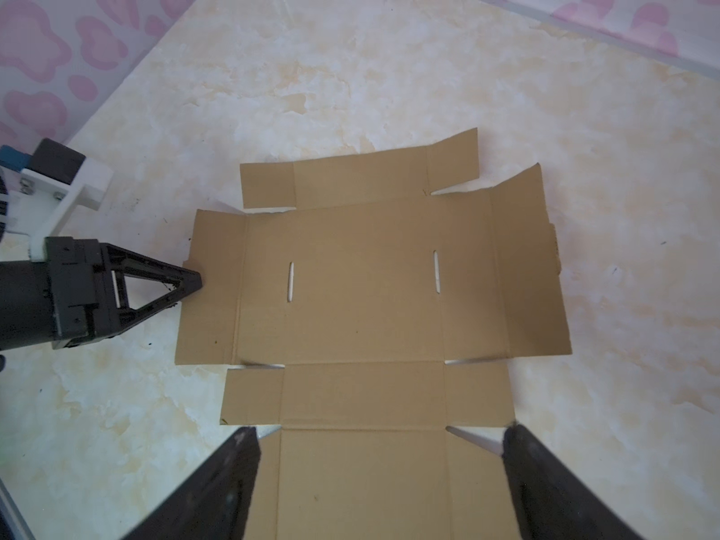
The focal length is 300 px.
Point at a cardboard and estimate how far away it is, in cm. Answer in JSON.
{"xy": [373, 285], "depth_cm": 29.5}
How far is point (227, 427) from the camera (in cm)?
28.1
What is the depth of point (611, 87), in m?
0.31
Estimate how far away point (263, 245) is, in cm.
32.7
